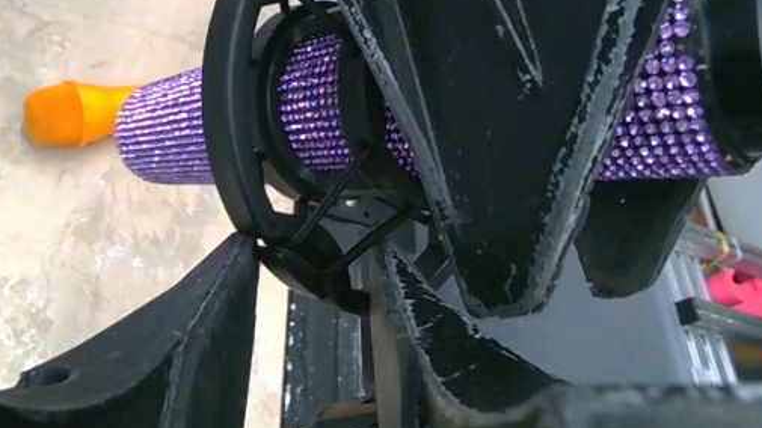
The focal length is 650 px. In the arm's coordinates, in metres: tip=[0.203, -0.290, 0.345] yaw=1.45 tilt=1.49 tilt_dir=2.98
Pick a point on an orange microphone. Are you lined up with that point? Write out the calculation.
Orange microphone: pixel (74, 112)
Going straight down, the gripper lands at: (311, 245)
Gap right in the image ~ -0.056 m
Gap up in the image ~ 0.221 m
Image right, in the arm's axes = (cos(yaw), sin(yaw)) = (cos(1.45), sin(1.45)) = (0.121, 0.993)
Image up, in the arm's axes = (-sin(yaw), cos(yaw)) = (-0.993, 0.121)
Move = gap right * image right + gap up * image up = -0.056 * (0.121, 0.993) + 0.221 * (-0.993, 0.121) = (-0.226, -0.029) m
Goal = tip + move = (0.203, -0.290) + (-0.226, -0.029) = (-0.023, -0.319) m
Distance to move = sqrt((-0.226)**2 + (-0.029)**2) = 0.228 m
Lined up (within 0.02 m)? 0.228 >= 0.02, so no
